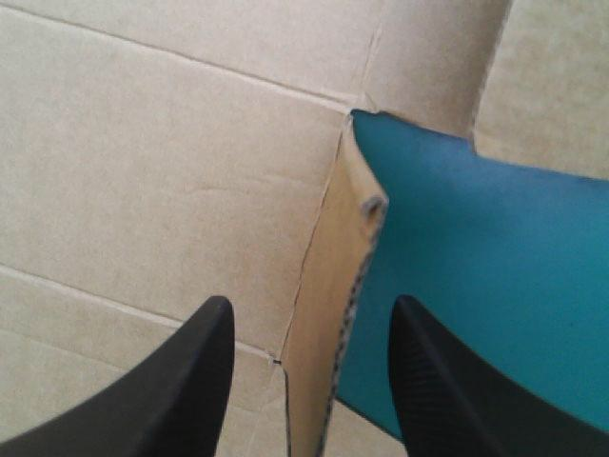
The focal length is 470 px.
For this image, determine the depth of the spot at [208, 244].
(A) 481 millimeters
(B) 178 millimeters
(C) 790 millimeters
(D) 292 millimeters
Answer: B
How far is the spot at [271, 329] from where the picture was taken?
(A) 88 millimeters
(B) 183 millimeters
Answer: B
At what distance from the camera does the tray floor at [144, 162] appear?
(A) 361 millimeters
(B) 83 millimeters
(C) 173 millimeters
Answer: C
Is the spot at [212, 293] less than 99 millimeters out from the lens?
(A) Yes
(B) No
Answer: B
the depth at the spot at [162, 227]?
(A) 266 millimeters
(B) 179 millimeters
Answer: B
